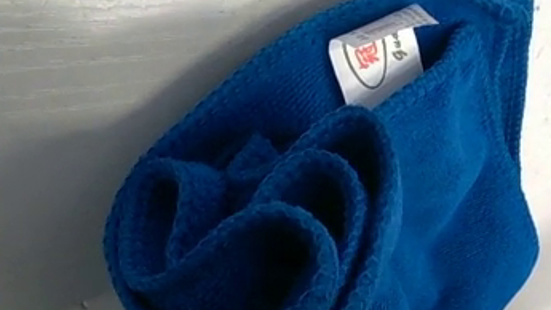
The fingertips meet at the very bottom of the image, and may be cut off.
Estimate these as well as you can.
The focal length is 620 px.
Question: How far must the fingertips go to be at the roll at pixel (253, 256)? Round it. Answer in a sentence.
Answer: The Euclidean distance from the gripper fingertips to the roll at pixel (253, 256) is 4 centimeters.

Question: In this wrist-cam shot, is the small white tag at pixel (379, 58) on the left or the right side of the fingers? Answer in a sentence.
Answer: With the gripper as reference, the small white tag at pixel (379, 58) sits to the right.

Question: how far forward along the approach axis is the small white tag at pixel (379, 58) relative to the finger tips
Round it. Answer in a sentence.
Answer: Moving straight along its axis, the tool tip reaches the level of the small white tag at pixel (379, 58) after 4 centimeters.

